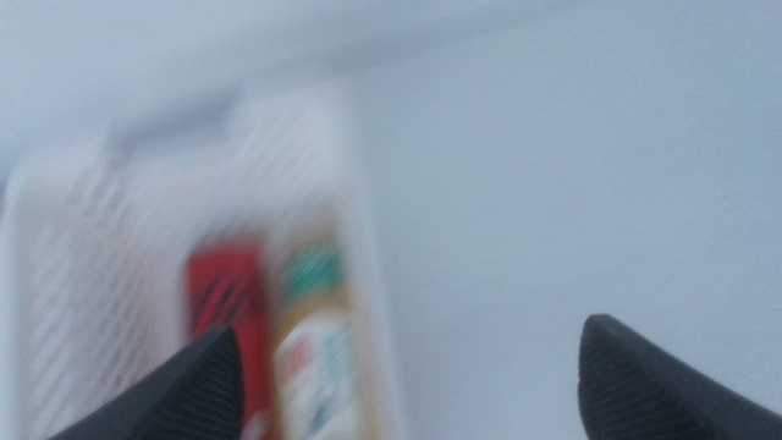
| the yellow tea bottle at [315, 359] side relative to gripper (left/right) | Left. |
